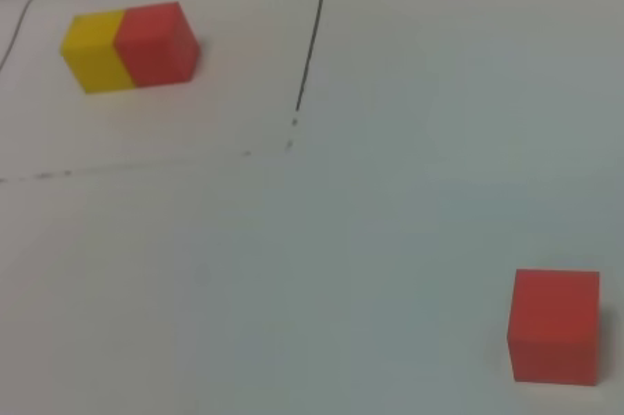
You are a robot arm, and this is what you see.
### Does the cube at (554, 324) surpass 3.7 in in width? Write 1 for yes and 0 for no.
0

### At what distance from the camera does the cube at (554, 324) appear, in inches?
Approximately 14.6 in.

